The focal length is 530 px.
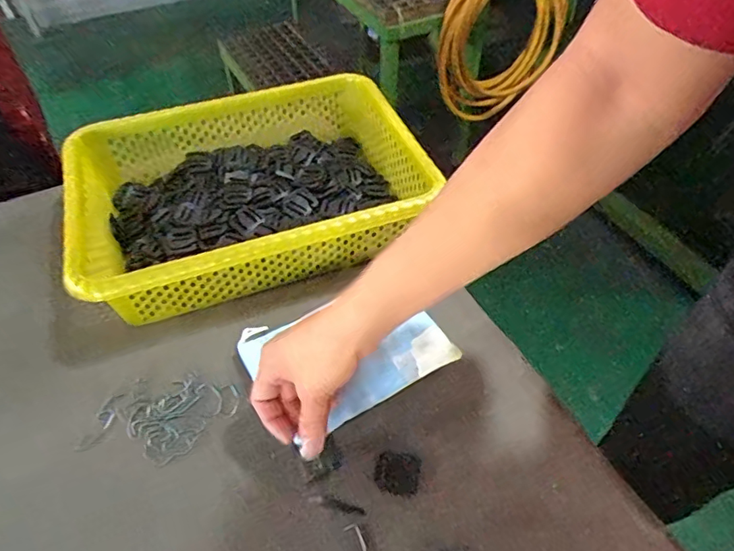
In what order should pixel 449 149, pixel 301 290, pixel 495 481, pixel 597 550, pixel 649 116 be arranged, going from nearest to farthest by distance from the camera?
1. pixel 649 116
2. pixel 597 550
3. pixel 495 481
4. pixel 301 290
5. pixel 449 149

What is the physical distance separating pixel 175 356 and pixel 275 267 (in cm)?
12.4

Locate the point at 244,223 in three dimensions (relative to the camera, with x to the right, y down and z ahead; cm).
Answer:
(-12.9, -5.5, 55.5)

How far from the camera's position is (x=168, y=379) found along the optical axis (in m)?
0.475

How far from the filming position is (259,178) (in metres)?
0.600

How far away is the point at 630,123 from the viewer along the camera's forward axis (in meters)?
0.291

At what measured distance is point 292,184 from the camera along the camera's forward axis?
1.954 ft

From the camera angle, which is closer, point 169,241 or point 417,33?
point 169,241

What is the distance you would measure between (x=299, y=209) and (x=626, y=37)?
1.198 feet

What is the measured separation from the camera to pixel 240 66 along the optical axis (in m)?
1.637

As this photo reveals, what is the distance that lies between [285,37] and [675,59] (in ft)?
5.364

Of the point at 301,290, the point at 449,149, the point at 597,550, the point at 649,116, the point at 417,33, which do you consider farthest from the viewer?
the point at 449,149

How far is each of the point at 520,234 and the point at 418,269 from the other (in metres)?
0.068

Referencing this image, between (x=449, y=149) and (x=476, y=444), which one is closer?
(x=476, y=444)

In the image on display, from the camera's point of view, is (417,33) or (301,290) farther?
(417,33)

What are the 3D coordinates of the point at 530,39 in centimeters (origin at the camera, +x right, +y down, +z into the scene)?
(42.7, -61.8, 137.6)

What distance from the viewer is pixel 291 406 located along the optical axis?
39.7 centimetres

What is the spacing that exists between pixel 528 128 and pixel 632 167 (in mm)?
67

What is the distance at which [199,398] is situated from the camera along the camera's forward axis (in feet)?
1.519

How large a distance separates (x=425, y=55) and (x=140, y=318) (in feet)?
3.490

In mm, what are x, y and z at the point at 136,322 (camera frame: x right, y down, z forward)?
(-220, 45, 500)

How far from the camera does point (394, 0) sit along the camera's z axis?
47.85 inches

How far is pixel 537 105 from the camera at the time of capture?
0.997 ft
